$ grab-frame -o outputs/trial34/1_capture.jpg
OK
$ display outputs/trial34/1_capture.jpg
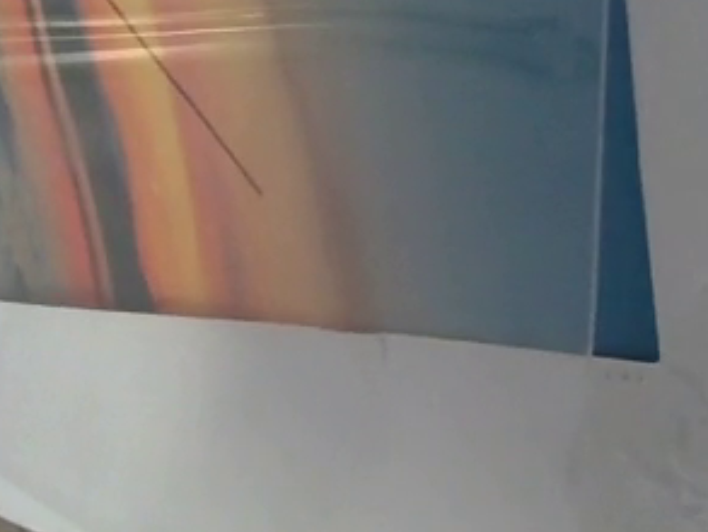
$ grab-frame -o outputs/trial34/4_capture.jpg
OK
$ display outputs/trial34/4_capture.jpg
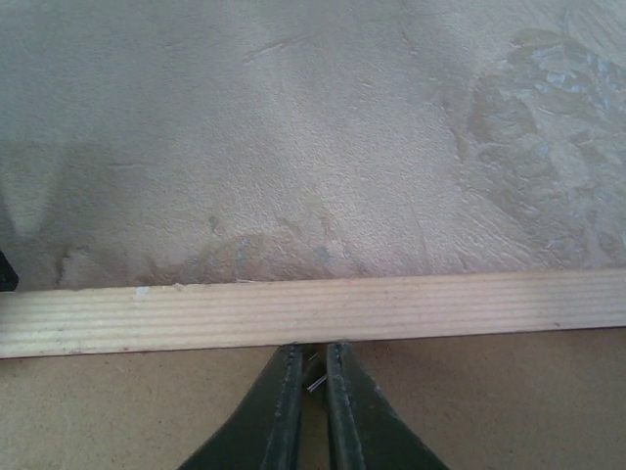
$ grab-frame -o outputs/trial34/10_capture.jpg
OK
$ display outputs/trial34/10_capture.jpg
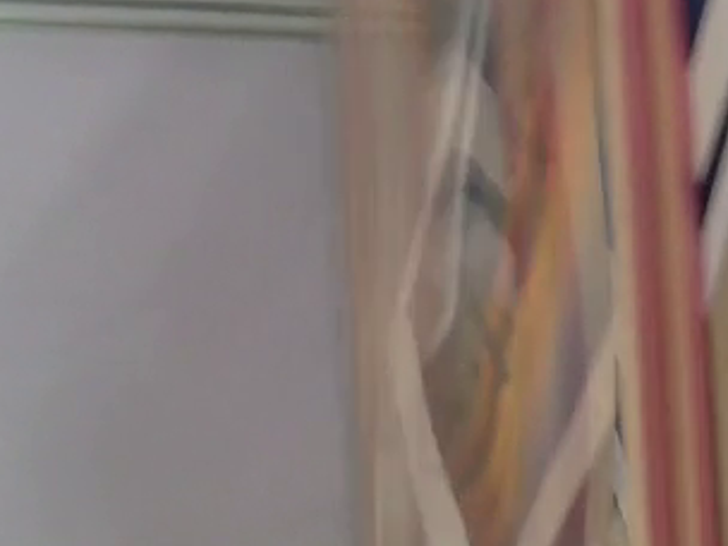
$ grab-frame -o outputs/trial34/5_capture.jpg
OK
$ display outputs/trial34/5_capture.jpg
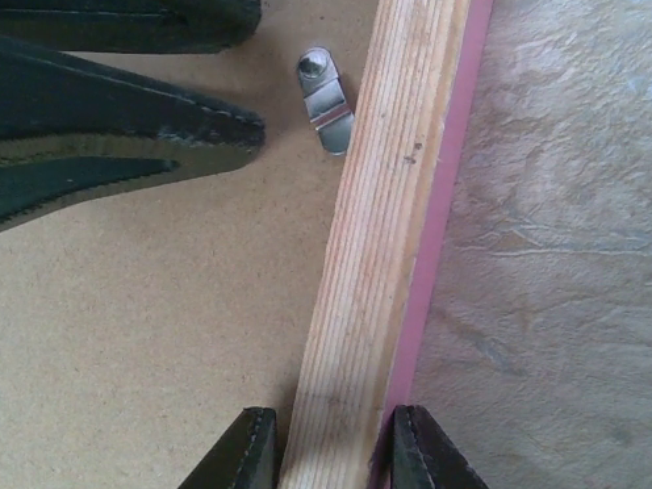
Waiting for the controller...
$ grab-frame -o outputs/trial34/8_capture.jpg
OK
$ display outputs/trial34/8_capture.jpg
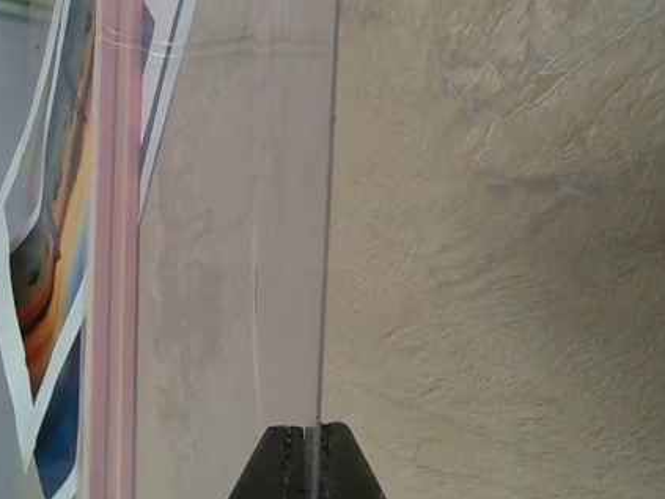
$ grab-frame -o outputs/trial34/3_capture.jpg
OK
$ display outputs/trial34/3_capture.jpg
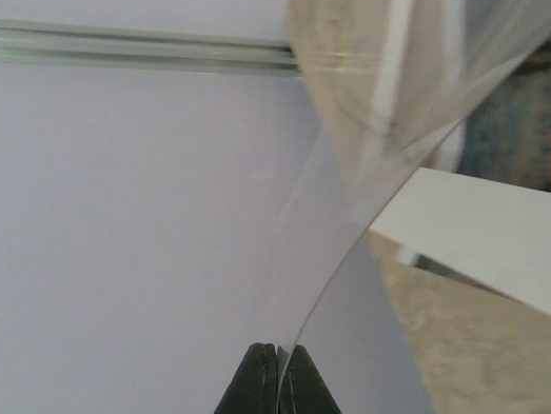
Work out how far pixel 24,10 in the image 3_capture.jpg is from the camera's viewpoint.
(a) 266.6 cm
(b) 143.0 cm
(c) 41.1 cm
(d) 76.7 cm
c
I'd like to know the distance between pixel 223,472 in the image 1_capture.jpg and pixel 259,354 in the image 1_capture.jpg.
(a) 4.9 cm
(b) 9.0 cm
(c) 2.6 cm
c
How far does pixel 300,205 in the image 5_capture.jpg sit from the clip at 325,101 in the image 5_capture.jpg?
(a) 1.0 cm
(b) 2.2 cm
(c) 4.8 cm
b
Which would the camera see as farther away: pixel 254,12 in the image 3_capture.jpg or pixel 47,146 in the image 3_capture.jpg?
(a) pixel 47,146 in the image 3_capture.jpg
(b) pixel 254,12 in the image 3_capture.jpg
b
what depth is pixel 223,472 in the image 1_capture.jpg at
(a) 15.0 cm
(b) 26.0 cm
a
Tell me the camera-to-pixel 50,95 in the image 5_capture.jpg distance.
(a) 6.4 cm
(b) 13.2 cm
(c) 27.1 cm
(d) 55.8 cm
a
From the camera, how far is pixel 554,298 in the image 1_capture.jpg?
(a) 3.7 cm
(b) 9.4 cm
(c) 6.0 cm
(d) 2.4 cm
b
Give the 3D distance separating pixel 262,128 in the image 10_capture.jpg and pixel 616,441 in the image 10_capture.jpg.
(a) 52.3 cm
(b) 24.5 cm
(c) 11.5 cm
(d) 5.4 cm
a
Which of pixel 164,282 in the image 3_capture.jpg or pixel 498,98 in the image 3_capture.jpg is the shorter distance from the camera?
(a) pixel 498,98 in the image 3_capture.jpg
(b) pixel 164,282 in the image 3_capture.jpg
a
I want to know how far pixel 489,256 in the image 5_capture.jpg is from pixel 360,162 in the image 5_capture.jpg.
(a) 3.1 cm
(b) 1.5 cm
a
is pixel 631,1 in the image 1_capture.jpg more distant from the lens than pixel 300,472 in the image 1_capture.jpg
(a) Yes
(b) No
b
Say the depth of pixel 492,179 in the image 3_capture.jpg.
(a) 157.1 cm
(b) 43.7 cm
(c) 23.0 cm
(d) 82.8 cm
c
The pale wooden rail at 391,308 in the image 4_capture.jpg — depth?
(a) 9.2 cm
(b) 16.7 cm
a
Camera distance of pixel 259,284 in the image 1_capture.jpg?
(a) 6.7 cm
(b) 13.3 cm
b
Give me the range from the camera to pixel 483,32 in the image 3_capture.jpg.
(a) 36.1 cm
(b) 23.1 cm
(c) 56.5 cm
b
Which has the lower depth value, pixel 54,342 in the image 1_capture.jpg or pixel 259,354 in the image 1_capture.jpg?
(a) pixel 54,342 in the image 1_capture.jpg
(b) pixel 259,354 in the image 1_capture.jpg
b
